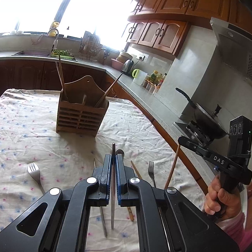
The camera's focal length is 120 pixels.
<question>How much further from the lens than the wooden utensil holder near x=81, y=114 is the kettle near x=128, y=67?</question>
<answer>1.128m</answer>
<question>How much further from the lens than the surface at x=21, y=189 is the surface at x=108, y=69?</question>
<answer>1.188m</answer>
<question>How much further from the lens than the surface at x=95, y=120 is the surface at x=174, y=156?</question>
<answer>0.163m</answer>
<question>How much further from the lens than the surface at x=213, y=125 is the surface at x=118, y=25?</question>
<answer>0.935m</answer>
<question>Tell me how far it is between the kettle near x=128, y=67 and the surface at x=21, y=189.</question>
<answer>1.625m</answer>
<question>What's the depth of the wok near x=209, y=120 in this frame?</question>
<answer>0.604m</answer>
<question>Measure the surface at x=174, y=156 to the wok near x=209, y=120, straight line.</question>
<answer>0.340m</answer>
